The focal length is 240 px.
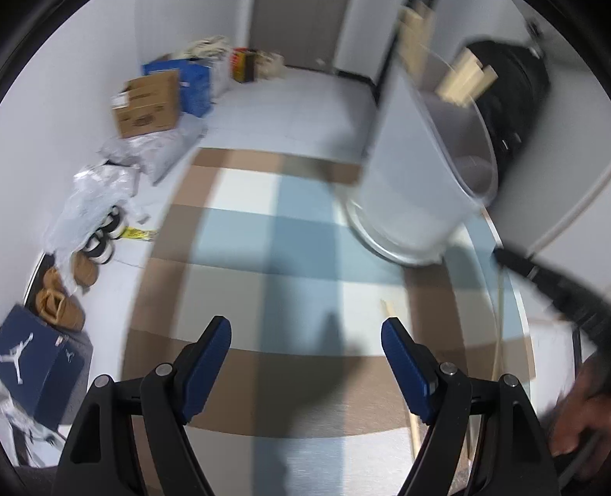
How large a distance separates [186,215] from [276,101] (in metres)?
1.376

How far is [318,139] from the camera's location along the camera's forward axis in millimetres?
1068

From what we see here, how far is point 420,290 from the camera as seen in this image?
0.206 metres

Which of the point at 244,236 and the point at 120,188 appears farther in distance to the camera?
the point at 120,188

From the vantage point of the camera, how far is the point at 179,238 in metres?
0.191

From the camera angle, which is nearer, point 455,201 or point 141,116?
point 455,201

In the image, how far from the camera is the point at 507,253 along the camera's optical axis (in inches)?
4.84

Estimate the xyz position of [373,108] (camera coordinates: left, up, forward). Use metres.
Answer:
(-0.490, 1.012, 1.469)

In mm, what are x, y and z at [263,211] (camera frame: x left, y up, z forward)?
(40, 35, 224)

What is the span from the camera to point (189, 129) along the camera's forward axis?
0.835 m

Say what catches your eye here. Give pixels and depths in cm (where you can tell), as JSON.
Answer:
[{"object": "blue shoe box", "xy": [38, 365]}, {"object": "loose wooden stick", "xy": [414, 426], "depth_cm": 13.2}, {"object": "cup", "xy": [418, 179], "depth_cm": 14.1}]

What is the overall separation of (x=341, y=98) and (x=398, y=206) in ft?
5.476

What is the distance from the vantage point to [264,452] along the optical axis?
11.3cm

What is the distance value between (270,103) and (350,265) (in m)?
1.373

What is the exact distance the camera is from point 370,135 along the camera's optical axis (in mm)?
1192

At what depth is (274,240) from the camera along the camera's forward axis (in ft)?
0.683

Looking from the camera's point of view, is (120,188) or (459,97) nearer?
(459,97)

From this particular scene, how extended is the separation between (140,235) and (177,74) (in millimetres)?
671
